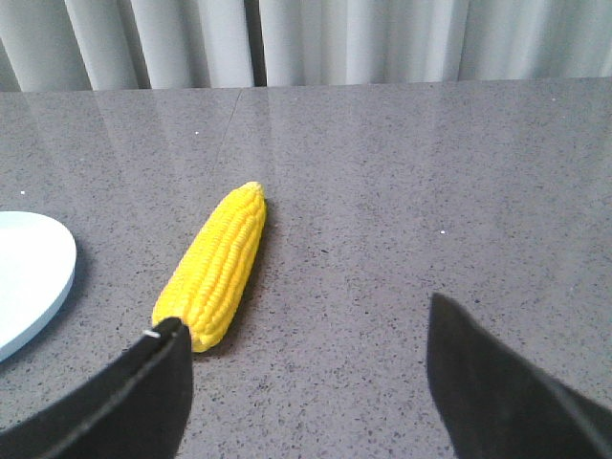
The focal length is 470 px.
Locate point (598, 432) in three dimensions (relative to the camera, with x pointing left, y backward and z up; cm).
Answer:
(-4.0, -6.4, -2.9)

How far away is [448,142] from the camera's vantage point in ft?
1.76

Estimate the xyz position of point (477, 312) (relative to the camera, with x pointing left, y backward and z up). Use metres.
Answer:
(-0.126, -0.341, -0.068)

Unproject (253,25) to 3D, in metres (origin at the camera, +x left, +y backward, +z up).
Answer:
(0.067, -0.651, 0.265)

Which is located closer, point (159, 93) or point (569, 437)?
point (569, 437)

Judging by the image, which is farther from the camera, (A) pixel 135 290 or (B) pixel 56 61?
(B) pixel 56 61

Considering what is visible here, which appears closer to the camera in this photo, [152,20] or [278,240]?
[278,240]

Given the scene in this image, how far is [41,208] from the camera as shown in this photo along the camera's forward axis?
0.47 m

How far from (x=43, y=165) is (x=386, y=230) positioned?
1.276 feet

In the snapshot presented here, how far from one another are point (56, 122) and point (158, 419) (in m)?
0.62

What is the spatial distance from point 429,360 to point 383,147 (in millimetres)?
435

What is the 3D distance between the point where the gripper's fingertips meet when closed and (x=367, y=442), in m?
0.18

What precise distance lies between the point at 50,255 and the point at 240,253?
173 millimetres

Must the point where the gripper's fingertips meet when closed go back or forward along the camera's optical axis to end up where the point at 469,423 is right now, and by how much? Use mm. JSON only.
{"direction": "back", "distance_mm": 22}

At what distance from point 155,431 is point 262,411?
0.21 meters

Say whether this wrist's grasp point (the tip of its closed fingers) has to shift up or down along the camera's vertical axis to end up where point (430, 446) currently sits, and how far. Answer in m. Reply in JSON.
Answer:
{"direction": "down", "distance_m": 0.096}

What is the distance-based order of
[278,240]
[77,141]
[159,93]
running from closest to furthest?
[278,240] → [77,141] → [159,93]

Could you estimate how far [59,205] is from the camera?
47.1cm

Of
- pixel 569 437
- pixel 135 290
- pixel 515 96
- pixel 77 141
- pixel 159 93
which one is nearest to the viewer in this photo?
pixel 569 437

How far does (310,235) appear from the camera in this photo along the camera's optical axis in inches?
16.46

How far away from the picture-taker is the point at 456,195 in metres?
0.45

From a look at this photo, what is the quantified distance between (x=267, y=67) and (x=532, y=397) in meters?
0.66

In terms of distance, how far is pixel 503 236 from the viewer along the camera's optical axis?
40.5 cm

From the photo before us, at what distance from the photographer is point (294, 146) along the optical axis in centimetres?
54.4

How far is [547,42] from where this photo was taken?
658 mm

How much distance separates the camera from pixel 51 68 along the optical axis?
2.287 ft

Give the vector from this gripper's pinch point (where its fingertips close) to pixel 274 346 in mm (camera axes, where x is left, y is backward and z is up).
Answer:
(22, -209, -56)
